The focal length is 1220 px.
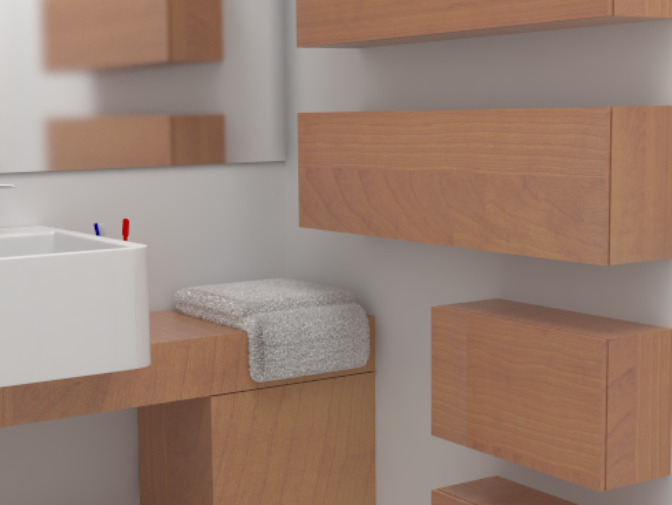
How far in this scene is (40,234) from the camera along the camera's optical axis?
8.10 ft

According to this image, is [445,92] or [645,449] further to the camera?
[445,92]

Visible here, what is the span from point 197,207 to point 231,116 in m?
0.23

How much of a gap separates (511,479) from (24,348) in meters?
0.97

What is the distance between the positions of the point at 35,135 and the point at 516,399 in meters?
1.17

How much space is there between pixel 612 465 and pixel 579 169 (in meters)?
0.47

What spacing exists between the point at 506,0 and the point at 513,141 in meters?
0.23

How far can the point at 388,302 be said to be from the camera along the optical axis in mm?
2661

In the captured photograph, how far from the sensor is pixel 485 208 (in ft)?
7.02

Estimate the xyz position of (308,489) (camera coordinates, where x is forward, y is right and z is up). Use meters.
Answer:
(2.64, -0.06, -0.51)

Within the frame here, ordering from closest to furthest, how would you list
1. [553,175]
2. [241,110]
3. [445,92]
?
[553,175] → [445,92] → [241,110]

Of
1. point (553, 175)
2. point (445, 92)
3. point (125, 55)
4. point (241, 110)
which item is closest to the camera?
point (553, 175)

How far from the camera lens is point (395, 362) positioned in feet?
8.72

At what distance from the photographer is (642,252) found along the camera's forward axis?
1977 millimetres

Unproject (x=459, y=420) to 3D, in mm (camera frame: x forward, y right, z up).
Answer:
(2239, 223, -305)

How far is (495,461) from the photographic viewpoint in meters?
2.42

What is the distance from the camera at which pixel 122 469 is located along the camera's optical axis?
109 inches

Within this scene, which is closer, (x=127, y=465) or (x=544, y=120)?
(x=544, y=120)

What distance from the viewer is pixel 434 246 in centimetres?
252

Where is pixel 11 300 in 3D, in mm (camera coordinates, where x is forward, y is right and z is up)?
(2022, -547, -81)

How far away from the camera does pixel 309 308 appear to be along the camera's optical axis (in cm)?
260

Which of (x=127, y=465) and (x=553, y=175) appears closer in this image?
(x=553, y=175)

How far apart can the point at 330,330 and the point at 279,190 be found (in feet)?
1.64
